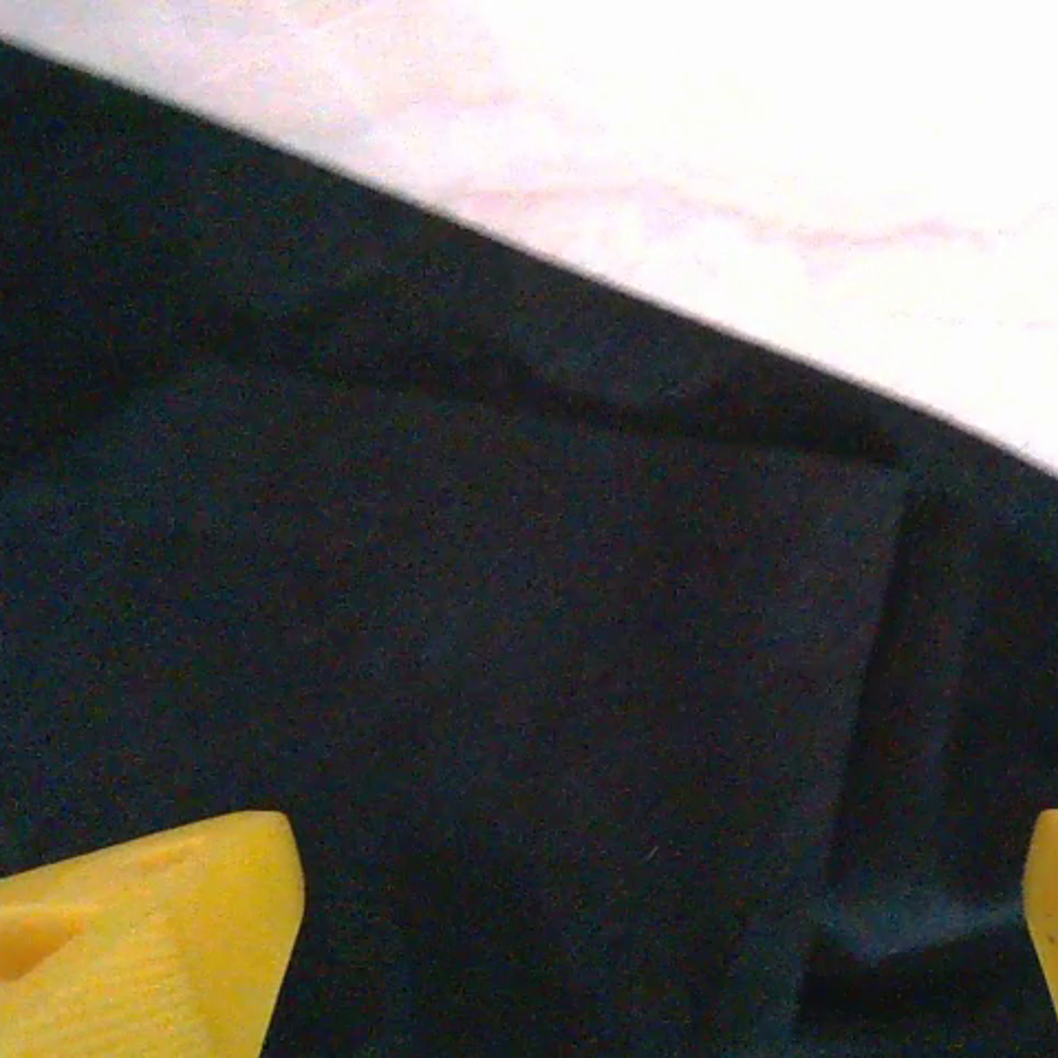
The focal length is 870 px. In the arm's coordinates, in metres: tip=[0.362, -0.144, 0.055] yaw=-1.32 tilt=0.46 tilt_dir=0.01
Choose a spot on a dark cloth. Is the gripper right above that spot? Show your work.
Dark cloth: pixel (514, 662)
Where the gripper would land: (635, 777)
Offset right in the image: about -0.016 m
Offset up in the image: about 0.017 m
Image right, in the arm's axes = (cos(yaw), sin(yaw)) = (cos(-1.32), sin(-1.32)) = (0.248, -0.969)
Image up, in the arm's axes = (-sin(yaw), cos(yaw)) = (0.969, 0.248)
Move = offset right * image right + offset up * image up = -0.016 * (0.248, -0.969) + 0.017 * (0.969, 0.248) = (0.013, 0.020) m
Goal = tip + move = (0.362, -0.144) + (0.013, 0.020) = (0.375, -0.124) m
Distance to move = sqrt(0.013^2 + 0.020^2) = 0.024 m
Lined up (within 0.02 m)? 0.024 >= 0.02, so no
